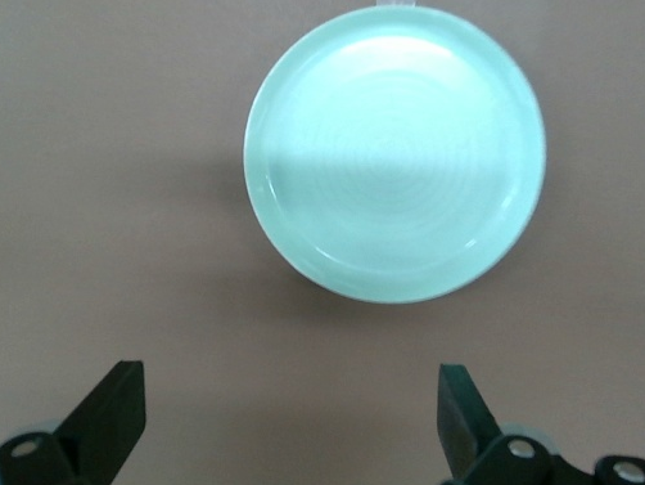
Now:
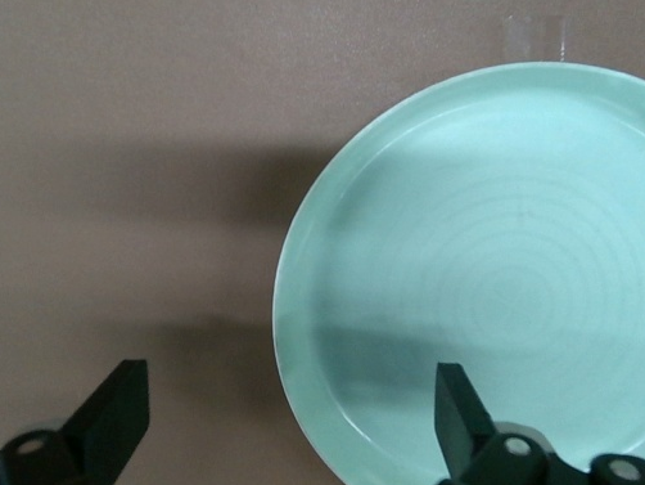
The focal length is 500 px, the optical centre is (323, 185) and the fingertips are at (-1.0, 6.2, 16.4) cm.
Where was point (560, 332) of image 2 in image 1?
[421, 173]
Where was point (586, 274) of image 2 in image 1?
[434, 136]
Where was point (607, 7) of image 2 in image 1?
out of view
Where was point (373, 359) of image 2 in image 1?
[307, 193]
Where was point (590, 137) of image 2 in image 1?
[429, 51]
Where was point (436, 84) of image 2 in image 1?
[332, 19]
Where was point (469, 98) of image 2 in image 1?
[356, 29]
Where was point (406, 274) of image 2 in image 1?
[325, 140]
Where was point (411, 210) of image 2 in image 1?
[325, 100]
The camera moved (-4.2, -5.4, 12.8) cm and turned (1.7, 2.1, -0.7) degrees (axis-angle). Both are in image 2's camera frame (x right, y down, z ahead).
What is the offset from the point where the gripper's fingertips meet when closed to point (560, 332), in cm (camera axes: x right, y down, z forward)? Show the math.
Same point in image 1: (421, 173)
Lens distortion: small
Without the rotation = (421, 173) rotated by (-1.7, -2.1, 0.7) degrees = (402, 189)
Shift in x = 402 − 560 = -158 px
Pixels from centre = 402 − 323 = 79 px
Depth = (focal length × move right − pixels from centre × move ahead) ÷ shift = (500 × (-4.2) − 79 × 12.8) ÷ (-158) = (-2100 − 1011.2) ÷ (-158) = -3111.2 ÷ (-158) = 19.7 cm
Right of the camera = (x − centre x) × depth ÷ focal length = (560 − 323) × 19.7 ÷ 500 = 9.3 cm
Down from the camera = (y − centre y) × depth ÷ focal length = (332 − 185) × 19.7 ÷ 500 = 5.8 cm
Offset = (right, down, depth) − fingertips = (9.3, 5.8, 19.7) − (-1.0, 6.2, 16.4) = (10.3, -0.4, 3.3) cm
Between the fingers? no
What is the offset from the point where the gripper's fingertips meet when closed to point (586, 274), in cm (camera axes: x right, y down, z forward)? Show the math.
Same point in image 1: (434, 136)
Lens distortion: small
Without the rotation = (434, 136) rotated by (-1.7, -2.1, 0.7) degrees = (415, 152)
Shift in x = 415 − 586 = -171 px
Pixels from centre = 415 − 323 = 92 px
Depth = (focal length × move right − pixels from centre × move ahead) ÷ shift = (500 × (-4.2) − 92 × 12.8) ÷ (-171) = (-2100 − 1177.6) ÷ (-171) = -3277.6 ÷ (-171) = 19.2 cm
Right of the camera = (x − centre x) × depth ÷ focal length = (586 − 323) × 19.2 ÷ 500 = 10.1 cm
Down from the camera = (y − centre y) × depth ÷ focal length = (274 − 185) × 19.2 ÷ 500 = 3.4 cm
Offset = (right, down, depth) − fingertips = (10.1, 3.4, 19.2) − (-1.0, 6.2, 16.4) = (11.1, -2.8, 2.8) cm
Between the fingers? no
